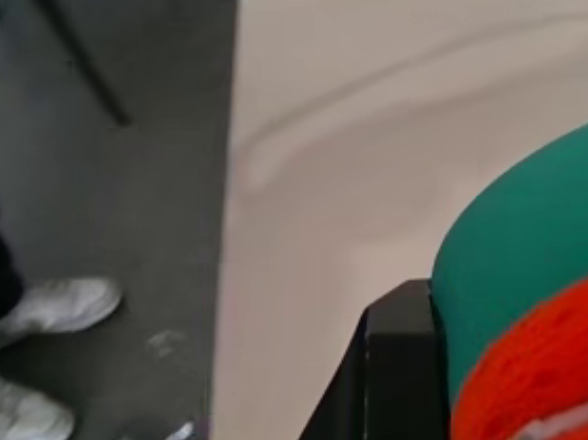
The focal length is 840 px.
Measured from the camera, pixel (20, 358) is 1135 mm away.
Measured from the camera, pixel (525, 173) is 75 mm away.
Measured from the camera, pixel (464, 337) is 69 mm away.
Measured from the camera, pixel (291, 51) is 469 mm away.
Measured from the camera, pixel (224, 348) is 333 mm away.
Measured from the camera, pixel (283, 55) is 468 mm away.
